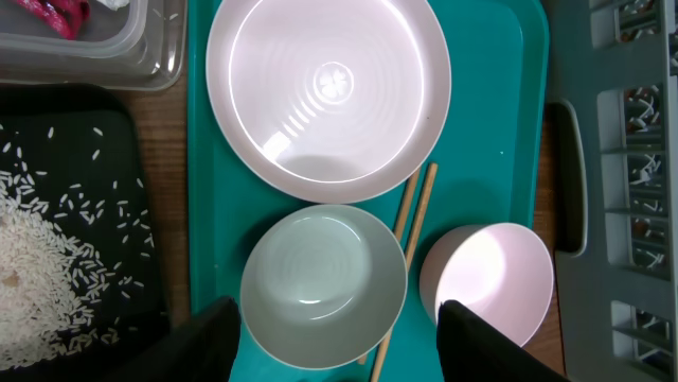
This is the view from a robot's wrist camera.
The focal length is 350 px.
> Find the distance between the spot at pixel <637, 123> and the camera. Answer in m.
About 0.270 metres.
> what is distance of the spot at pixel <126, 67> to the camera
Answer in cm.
About 22.3 centimetres.
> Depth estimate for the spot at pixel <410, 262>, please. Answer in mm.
About 303 millimetres.
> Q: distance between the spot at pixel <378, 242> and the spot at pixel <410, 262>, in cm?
About 5.4 centimetres.
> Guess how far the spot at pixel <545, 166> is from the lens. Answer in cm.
About 34.3 centimetres.
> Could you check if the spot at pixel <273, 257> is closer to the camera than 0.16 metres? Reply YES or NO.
NO.
